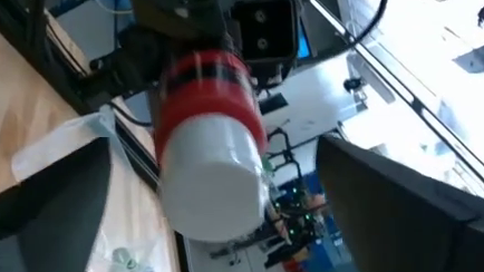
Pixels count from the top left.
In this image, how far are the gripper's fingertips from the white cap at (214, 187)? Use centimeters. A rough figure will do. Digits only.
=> 1
